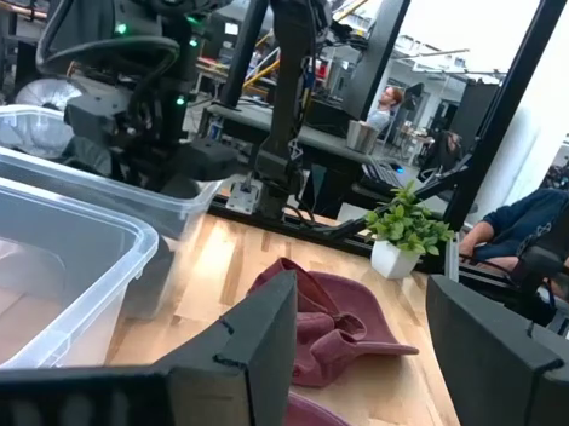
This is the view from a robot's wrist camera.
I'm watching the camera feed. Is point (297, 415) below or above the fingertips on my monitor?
below
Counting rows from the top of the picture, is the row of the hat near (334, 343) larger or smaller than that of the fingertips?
larger
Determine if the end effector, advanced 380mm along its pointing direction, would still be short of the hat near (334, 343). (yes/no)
no
